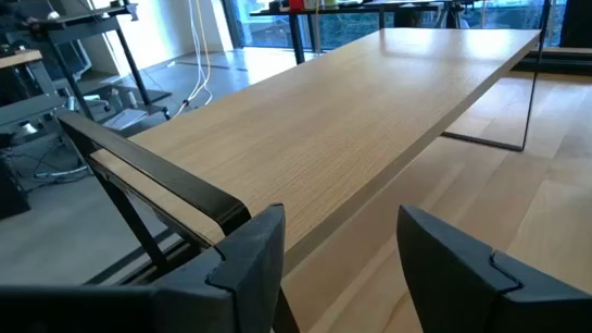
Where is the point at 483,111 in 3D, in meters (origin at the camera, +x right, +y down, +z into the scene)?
(0.291, -0.085, 0.528)

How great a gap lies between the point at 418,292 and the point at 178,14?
469.3 centimetres

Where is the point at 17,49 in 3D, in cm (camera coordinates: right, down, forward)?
(-200.3, -84.3, 258.6)

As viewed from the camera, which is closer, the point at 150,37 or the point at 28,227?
the point at 28,227

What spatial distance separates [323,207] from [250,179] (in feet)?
0.169

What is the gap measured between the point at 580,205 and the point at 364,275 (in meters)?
0.227

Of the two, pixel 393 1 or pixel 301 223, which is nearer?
pixel 301 223

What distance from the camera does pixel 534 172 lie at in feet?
1.257

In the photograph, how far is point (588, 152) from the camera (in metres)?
0.397

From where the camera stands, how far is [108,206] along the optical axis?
2.214 m

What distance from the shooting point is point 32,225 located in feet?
7.114

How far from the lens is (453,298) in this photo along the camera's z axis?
0.234ft

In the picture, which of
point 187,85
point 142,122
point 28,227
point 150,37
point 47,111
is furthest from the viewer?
point 150,37

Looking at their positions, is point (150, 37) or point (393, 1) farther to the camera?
point (150, 37)

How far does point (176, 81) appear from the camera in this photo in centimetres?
376.8

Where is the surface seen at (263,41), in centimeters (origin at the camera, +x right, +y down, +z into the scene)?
(-36.9, -142.0, 400.4)

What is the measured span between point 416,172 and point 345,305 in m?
0.204

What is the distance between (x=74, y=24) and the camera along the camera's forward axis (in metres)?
2.732

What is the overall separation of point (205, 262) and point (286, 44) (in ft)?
13.161

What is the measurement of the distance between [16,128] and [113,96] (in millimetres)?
928

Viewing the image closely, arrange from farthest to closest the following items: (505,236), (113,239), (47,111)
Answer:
(47,111)
(113,239)
(505,236)

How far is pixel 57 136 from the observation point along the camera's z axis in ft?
9.222

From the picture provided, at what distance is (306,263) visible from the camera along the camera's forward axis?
327 mm
